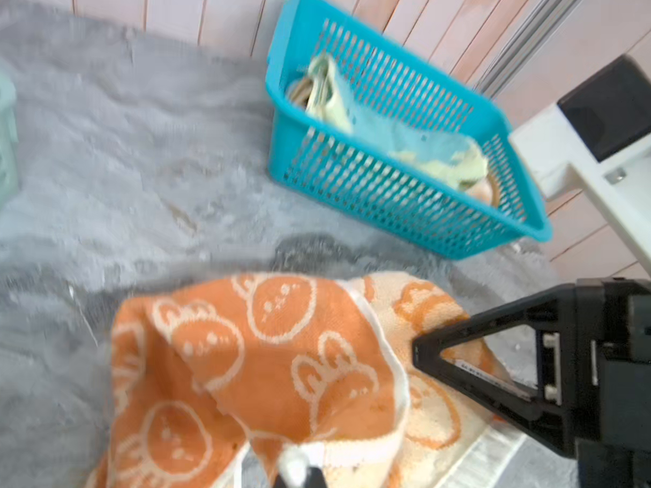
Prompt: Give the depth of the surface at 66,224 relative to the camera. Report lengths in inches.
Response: Approximately 11.0 in

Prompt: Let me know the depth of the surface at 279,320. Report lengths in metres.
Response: Approximately 0.212 m

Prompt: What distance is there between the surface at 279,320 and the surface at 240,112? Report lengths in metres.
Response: Approximately 0.333 m

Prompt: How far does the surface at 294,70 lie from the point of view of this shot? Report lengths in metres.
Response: Approximately 0.512 m

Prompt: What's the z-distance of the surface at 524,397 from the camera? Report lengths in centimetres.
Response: Approximately 16.9 cm

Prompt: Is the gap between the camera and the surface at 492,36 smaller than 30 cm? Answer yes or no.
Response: No

